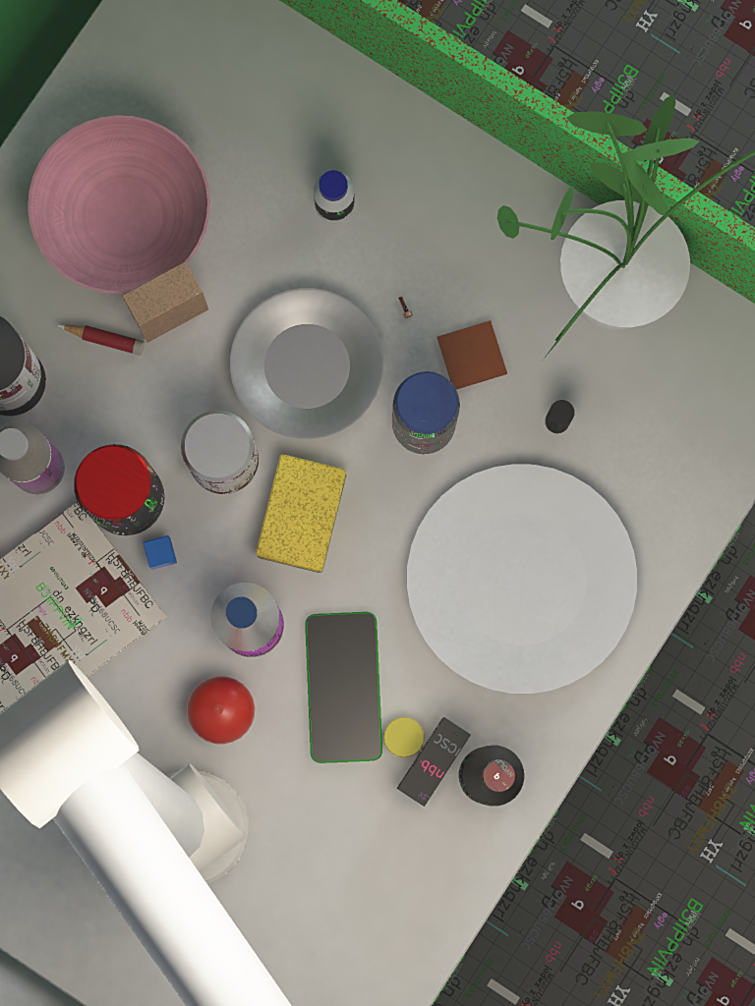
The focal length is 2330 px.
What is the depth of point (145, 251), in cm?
249.3
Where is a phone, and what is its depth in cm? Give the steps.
Position in the image: (343, 687)
Edges: (340, 613), (346, 761)
Size in the image = √((346 − 340)² + (761 − 613)²) = 148 px
Actual size ≈ 15.5 cm
Distance = focal length × actual size / size in the image = 2330 × 15.5 / 148 = 244.0 cm
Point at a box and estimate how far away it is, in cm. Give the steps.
Position in the image: (434, 761)
Edges: (410, 797), (456, 726)
Size in the image = √((456 − 410)² + (797 − 726)²) = 85 px
Actual size ≈ 8.7 cm
Distance = focal length × actual size / size in the image = 2330 × 8.7 / 85 = 238.5 cm
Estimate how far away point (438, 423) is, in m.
2.330
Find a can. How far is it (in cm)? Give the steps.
Position in the image: (219, 452)
Edges: (187, 468), (252, 436)
Size in the image = √((252 − 187)² + (468 − 436)²) = 72 px
Actual size ≈ 7.3 cm
Distance = focal length × actual size / size in the image = 2330 × 7.3 / 72 = 236.2 cm
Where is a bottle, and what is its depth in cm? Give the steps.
Position in the image: (492, 775)
Edges: (459, 775), (523, 775)
Size in the image = 523 − 459 = 64 px
Actual size ≈ 6.4 cm
Distance = focal length × actual size / size in the image = 2330 × 6.4 / 64 = 233.0 cm
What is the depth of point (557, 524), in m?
2.460
